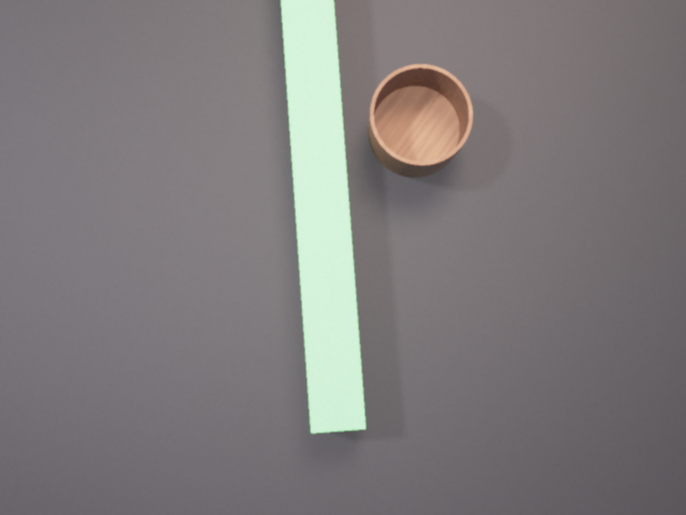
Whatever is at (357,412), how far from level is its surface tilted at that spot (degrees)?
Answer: 0°
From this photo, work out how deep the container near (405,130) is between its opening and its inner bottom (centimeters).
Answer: 2 cm
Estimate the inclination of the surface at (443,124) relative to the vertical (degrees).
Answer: 90°
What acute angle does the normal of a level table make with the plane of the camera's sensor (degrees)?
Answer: 85°
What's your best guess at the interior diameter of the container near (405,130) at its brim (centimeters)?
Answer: 3 cm
